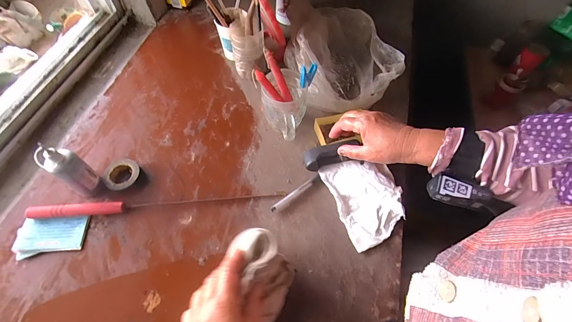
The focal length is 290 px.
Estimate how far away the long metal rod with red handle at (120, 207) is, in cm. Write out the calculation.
Opposite edges: (25, 211), (281, 196)
Actual size ≈ 40.2 cm
Size in pixels = √((281 − 25)² + (211 − 196)²) = 256 px
Depth = focal length × actual size / size in pixels = 290 × 40.2 / 256 = 45.5 cm
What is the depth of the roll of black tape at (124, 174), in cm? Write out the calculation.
Opposite edges: (103, 181), (142, 168)
Actual size ≈ 6.8 cm
Size in pixels = √((142 − 103)² + (181 − 168)²) = 41 px
Depth = focal length × actual size / size in pixels = 290 × 6.8 / 41 = 48.1 cm
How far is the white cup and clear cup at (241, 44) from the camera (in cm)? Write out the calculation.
Opposite edges: (238, 0), (252, 79)
Actual size ≈ 16.5 cm
Size in pixels = √((252 − 238)² + (79 − 0)²) = 80 px
Depth = focal length × actual size / size in pixels = 290 × 16.5 / 80 = 59.8 cm
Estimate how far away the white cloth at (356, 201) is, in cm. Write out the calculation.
Opposite edges: (342, 162), (381, 243)
Actual size ≈ 14.6 cm
Size in pixels = √((381 − 342)² + (243 − 162)²) = 90 px
Depth = focal length × actual size / size in pixels = 290 × 14.6 / 90 = 47.0 cm
